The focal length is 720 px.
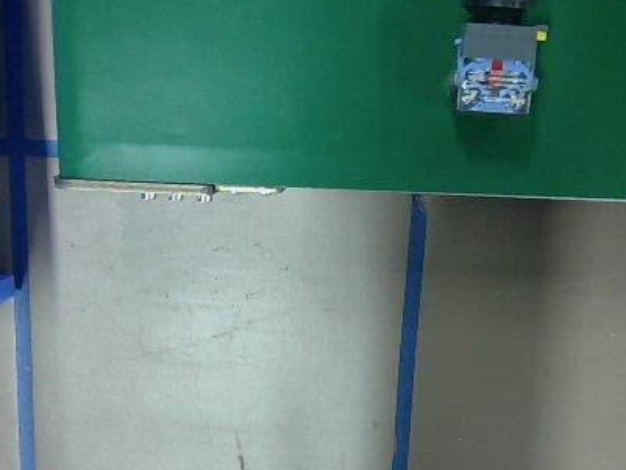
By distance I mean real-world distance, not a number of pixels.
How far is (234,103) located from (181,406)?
209 mm

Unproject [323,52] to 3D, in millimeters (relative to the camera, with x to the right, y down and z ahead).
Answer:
(5, -88, 351)

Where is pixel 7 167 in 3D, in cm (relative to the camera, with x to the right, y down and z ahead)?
(-18.1, -4.0, 44.7)

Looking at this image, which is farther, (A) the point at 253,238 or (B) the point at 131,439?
(B) the point at 131,439

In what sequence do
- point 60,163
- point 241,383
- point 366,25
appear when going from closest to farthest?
1. point 366,25
2. point 60,163
3. point 241,383

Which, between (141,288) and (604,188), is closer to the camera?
(604,188)

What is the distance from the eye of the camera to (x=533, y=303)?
436 mm

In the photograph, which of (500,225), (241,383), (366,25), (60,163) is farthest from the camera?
(241,383)

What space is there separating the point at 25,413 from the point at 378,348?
23.0 centimetres

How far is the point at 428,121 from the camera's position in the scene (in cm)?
35.2

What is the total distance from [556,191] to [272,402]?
222 mm

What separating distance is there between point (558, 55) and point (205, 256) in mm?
233

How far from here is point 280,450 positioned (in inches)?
18.33

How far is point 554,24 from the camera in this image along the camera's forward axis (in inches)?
13.40

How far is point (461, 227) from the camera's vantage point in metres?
0.431

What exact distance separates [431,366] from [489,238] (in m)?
0.088

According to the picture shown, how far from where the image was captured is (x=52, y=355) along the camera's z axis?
466 mm

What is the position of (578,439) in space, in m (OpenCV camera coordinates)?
(0.169, 0.131, 0.448)

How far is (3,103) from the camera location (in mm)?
440

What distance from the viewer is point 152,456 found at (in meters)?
0.473

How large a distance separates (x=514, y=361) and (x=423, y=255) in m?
0.089

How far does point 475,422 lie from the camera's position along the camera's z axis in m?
0.452

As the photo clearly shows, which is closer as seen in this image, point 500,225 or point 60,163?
point 60,163
